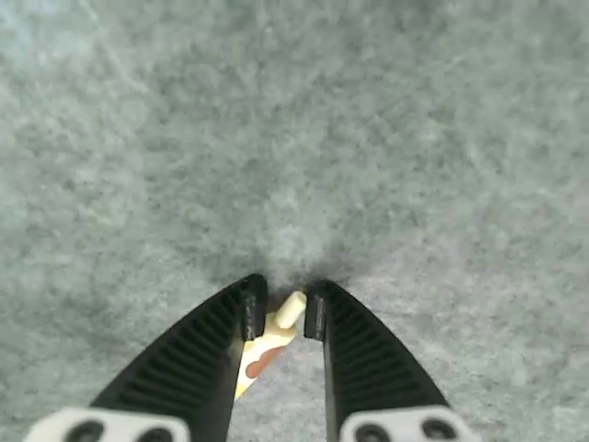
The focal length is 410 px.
The camera is separated from the spot at (313, 297) by 112 mm.
The photo places the spot at (450, 371) at a depth of 135 mm.
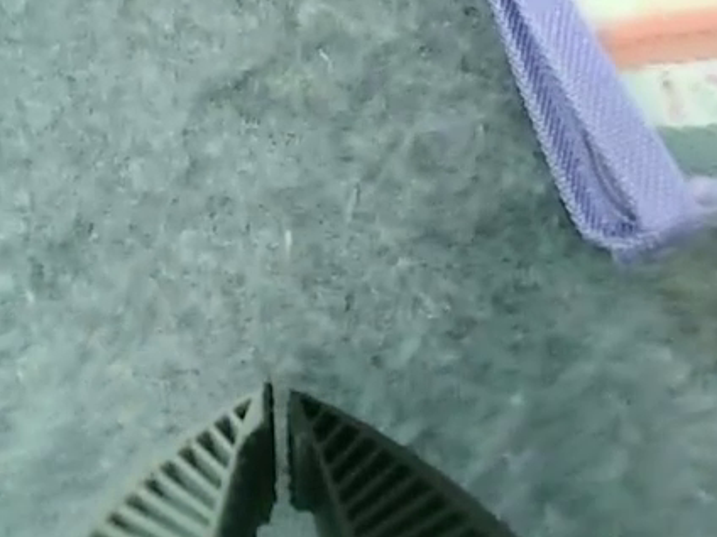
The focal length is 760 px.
The camera is separated from the spot at (158, 478) by 103 mm.
The photo places the spot at (597, 166) at a depth of 156 mm.
